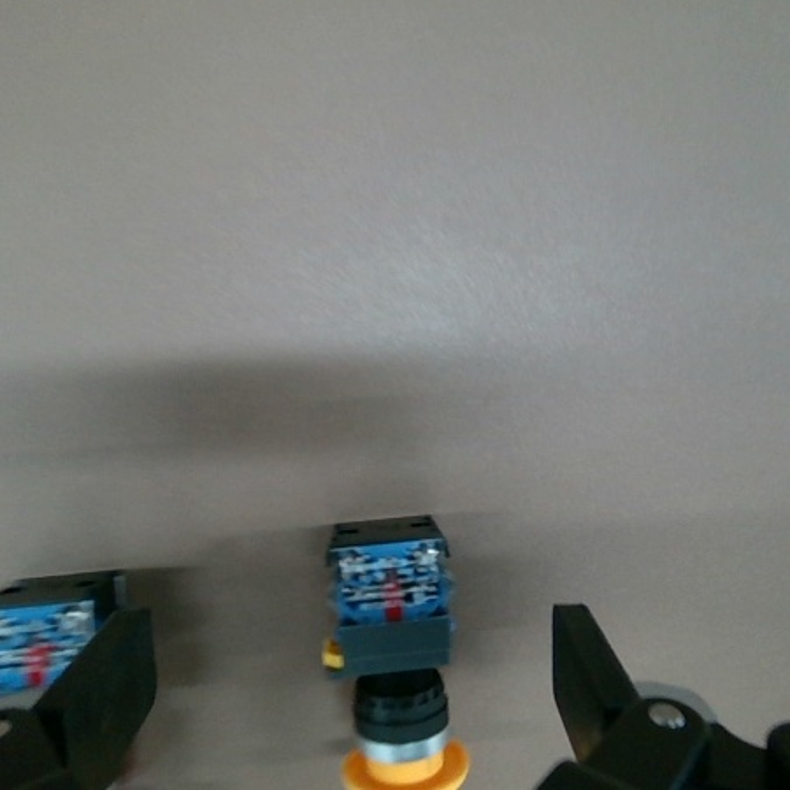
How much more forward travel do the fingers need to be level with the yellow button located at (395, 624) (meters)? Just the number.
0.028

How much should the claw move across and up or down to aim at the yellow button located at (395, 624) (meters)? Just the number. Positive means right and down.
[0.011, 0.016]

